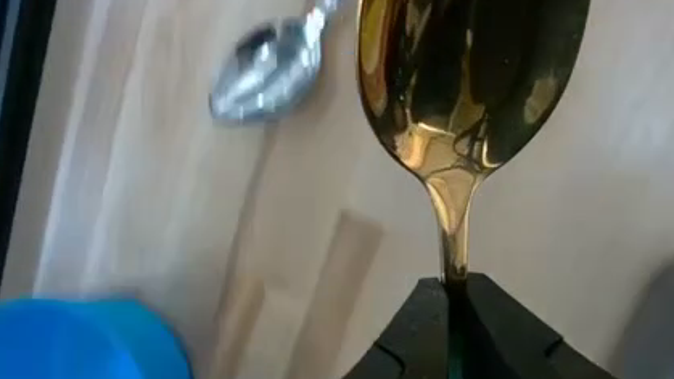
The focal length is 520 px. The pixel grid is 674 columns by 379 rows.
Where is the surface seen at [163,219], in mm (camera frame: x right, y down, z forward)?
(-92, 16, 292)

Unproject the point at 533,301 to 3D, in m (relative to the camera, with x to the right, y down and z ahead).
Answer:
(0.090, 0.051, 0.229)

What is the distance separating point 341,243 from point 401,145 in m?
0.161

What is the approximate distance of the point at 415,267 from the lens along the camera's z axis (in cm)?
24.6

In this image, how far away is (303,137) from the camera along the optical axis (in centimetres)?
25.9

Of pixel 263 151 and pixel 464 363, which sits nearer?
pixel 464 363

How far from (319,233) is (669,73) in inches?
6.78

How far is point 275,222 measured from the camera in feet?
0.884

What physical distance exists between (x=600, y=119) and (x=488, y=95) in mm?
140

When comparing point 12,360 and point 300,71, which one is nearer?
point 300,71

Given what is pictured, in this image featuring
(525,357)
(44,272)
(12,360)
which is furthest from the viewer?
(44,272)

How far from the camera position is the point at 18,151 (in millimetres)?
316

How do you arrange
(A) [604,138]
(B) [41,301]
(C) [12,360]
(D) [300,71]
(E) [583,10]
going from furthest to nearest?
(C) [12,360]
(B) [41,301]
(D) [300,71]
(A) [604,138]
(E) [583,10]

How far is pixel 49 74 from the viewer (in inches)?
12.10

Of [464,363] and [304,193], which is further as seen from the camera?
[304,193]

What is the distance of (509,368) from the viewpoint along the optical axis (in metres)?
0.064

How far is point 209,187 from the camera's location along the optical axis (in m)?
0.280

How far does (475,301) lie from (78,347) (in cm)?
29.4

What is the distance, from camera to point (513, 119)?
100 millimetres

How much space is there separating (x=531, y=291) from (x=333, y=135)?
0.118m

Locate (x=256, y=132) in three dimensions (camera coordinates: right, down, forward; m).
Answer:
(-0.039, -0.028, 0.268)

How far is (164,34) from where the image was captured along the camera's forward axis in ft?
0.916

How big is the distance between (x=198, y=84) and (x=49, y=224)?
12.8cm
